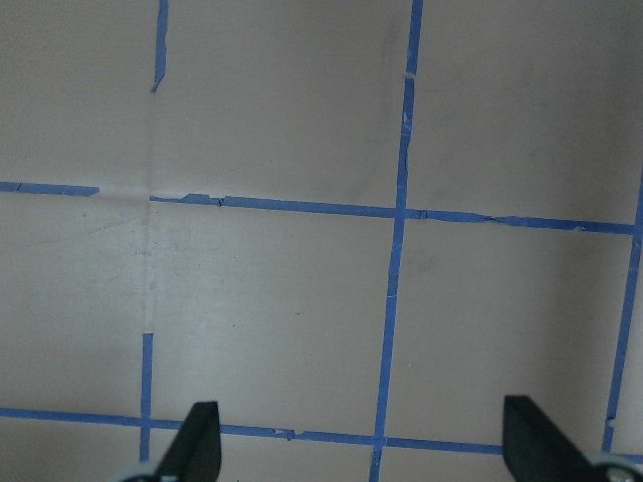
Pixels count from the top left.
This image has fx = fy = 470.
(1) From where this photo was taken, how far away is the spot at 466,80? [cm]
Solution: 45.3 centimeters.
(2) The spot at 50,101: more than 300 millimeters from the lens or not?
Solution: Yes.
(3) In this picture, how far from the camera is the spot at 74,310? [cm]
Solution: It's roughly 48.2 centimeters from the lens.
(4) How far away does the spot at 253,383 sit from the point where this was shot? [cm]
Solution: About 48.7 centimeters from the camera.
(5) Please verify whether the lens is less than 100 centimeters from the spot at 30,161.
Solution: Yes.
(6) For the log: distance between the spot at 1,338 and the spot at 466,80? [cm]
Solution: ~54.2 centimeters
